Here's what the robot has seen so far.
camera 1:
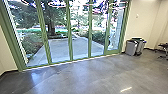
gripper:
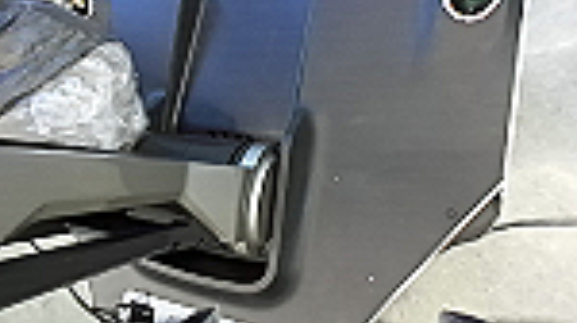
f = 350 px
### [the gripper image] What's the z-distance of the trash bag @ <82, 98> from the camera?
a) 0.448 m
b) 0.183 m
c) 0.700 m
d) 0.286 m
d)

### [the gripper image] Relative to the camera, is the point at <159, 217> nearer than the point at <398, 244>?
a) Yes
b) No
a)

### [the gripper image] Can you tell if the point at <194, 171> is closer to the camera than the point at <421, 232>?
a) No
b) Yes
b)

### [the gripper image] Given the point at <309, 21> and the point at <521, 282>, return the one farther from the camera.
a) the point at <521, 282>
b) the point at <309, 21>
a)

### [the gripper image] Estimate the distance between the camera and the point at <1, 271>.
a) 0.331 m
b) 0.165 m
b)

